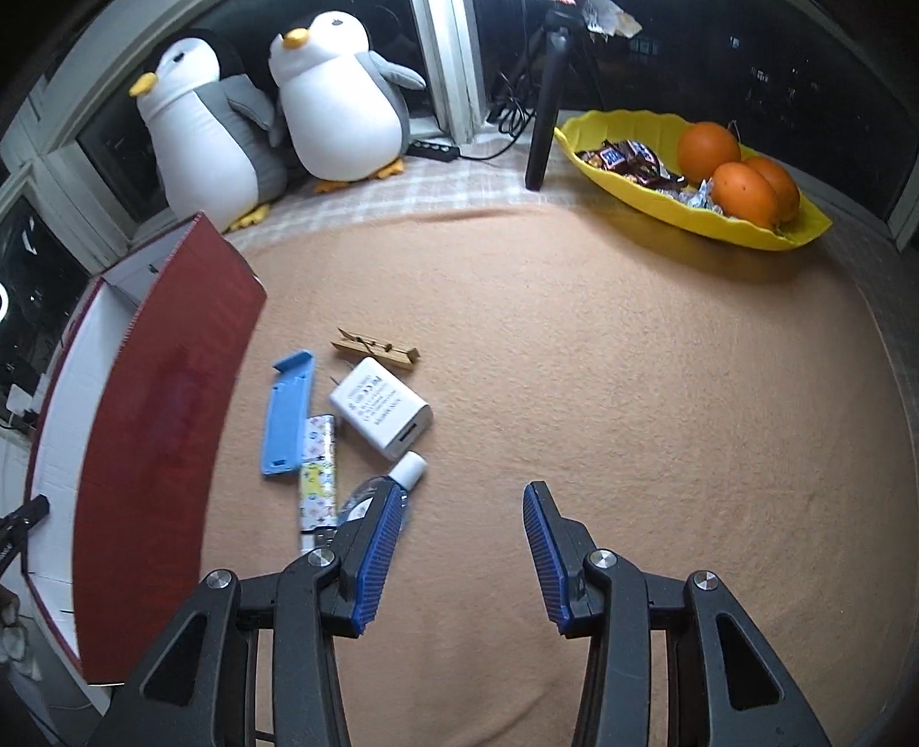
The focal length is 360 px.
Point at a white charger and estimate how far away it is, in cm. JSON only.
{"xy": [382, 415], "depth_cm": 17.7}
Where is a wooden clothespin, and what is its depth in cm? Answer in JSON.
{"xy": [377, 348], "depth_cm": 20.9}
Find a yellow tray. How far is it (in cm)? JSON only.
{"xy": [690, 219], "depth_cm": 19.5}
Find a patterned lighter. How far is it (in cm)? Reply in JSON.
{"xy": [317, 477], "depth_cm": 18.1}
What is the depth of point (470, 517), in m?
0.172
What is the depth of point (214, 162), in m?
0.251
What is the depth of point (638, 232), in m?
0.240
